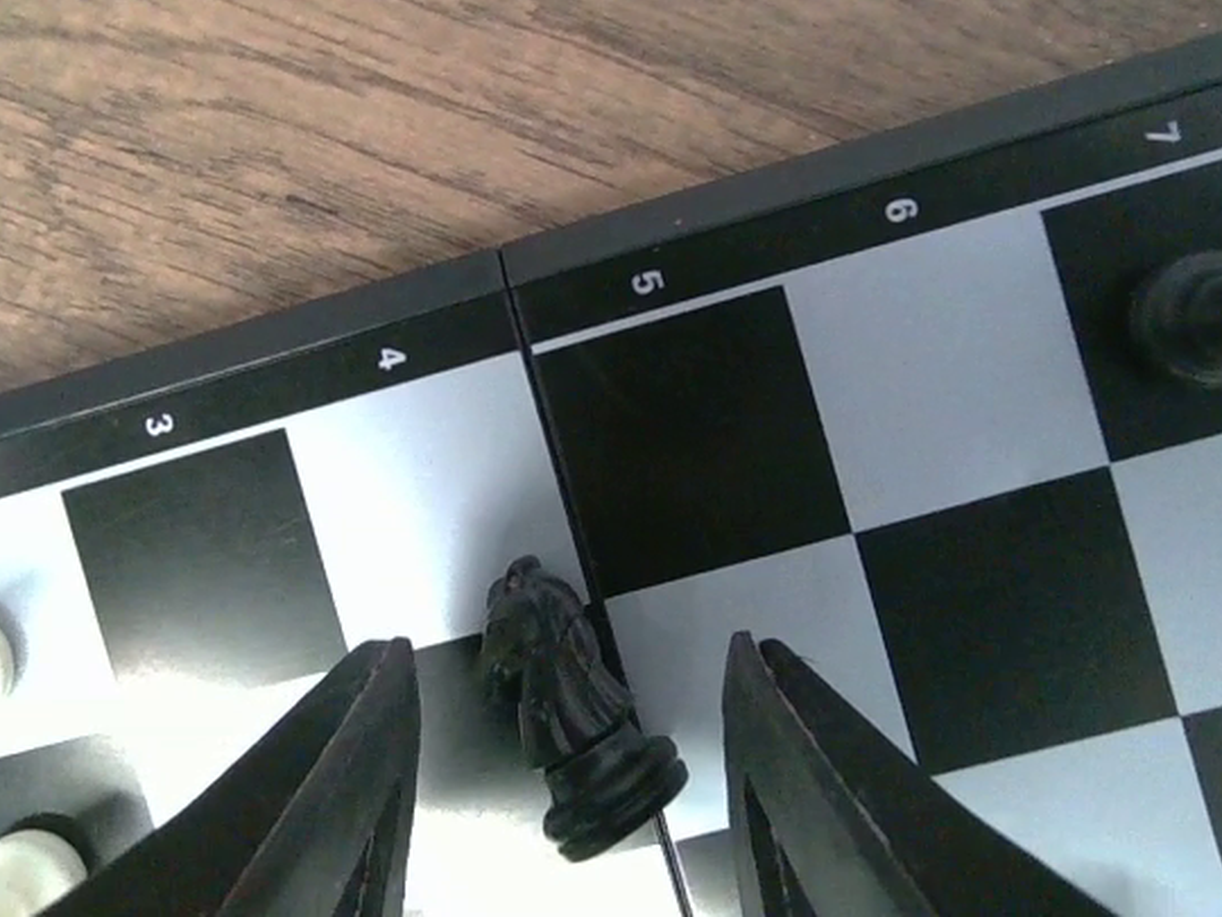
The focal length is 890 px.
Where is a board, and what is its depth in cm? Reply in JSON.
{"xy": [695, 431], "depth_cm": 10.9}
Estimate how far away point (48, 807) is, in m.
0.115
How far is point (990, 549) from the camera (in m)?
0.107
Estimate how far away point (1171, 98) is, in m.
0.104
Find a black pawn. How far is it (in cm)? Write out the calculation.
Pixel: (1193, 318)
Edges: (1205, 252), (1205, 386)
Size in pixels = 386 − 252 = 134 px
True size ≈ 1.5 cm
Depth = focal length × true size ÷ size in pixels = 890 × 1.5 ÷ 134 = 10.0 cm
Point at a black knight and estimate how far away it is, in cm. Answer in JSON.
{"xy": [571, 703], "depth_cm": 10.1}
